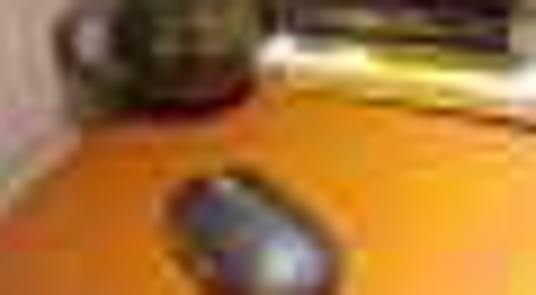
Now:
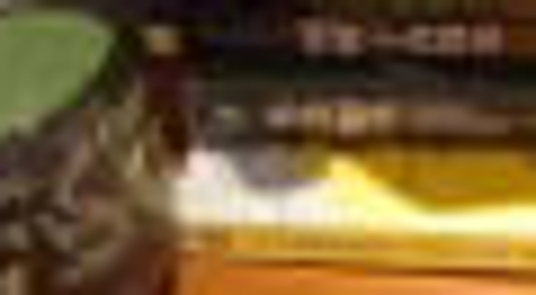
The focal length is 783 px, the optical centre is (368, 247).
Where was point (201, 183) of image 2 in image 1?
[277, 46]
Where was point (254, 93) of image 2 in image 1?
[313, 2]
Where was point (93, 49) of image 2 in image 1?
out of view
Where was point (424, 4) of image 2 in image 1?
out of view
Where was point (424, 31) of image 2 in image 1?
out of view
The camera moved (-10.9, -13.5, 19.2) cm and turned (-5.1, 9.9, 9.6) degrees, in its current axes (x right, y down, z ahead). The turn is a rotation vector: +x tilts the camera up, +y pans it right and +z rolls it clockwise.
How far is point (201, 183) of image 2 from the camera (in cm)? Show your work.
In image 1: (277, 46)
Lens distortion: too large to triangulate
Estimated depth ≈ 28.4 cm
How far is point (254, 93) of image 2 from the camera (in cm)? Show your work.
In image 1: (313, 2)
Lens distortion: too large to triangulate
Estimated depth ≈ 27.8 cm
